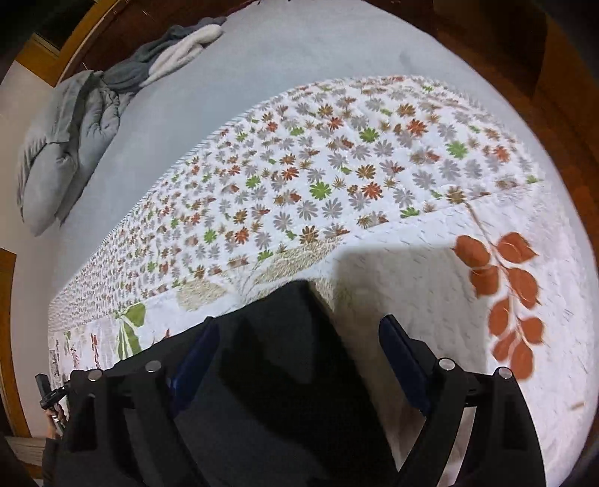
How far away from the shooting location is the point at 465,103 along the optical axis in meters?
0.12

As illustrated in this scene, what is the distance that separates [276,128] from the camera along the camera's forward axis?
0.624 feet

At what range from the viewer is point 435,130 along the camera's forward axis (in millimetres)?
128

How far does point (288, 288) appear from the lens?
142 millimetres

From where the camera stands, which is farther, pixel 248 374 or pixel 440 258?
pixel 248 374

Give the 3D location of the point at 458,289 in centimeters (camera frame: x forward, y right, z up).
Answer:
(10.4, 8.8, -1.9)

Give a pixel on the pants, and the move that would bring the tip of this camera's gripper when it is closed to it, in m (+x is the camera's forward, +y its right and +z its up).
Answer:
(285, 375), offset (-0.003, -0.010, -0.036)

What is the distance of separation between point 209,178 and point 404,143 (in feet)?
0.60

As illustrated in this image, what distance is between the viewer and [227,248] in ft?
0.58

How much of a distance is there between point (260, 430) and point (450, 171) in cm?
20.6

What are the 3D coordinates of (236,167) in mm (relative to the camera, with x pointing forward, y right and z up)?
(198, -59, 82)

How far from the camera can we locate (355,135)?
15.2 cm

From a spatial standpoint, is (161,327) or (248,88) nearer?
(161,327)

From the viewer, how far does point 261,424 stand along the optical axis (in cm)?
11.4

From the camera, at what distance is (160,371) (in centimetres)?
6.2

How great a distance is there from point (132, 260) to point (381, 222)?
0.993 feet

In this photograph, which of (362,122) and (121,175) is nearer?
(362,122)

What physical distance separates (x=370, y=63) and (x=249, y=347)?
29.2 centimetres
